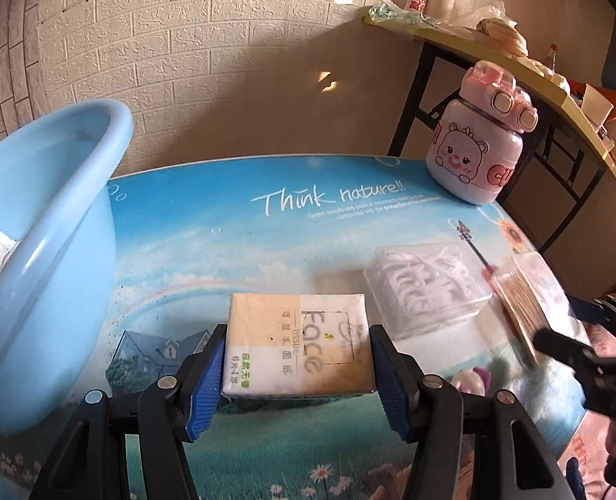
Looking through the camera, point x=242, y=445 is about 9.5 centimeters away.
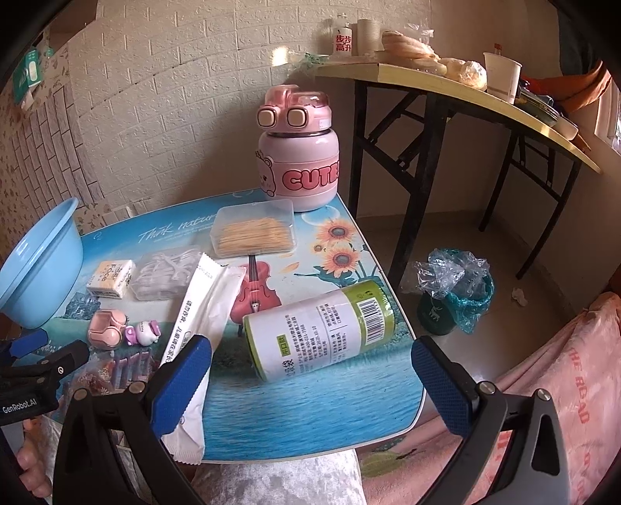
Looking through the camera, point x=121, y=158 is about 62.5 centimeters away.
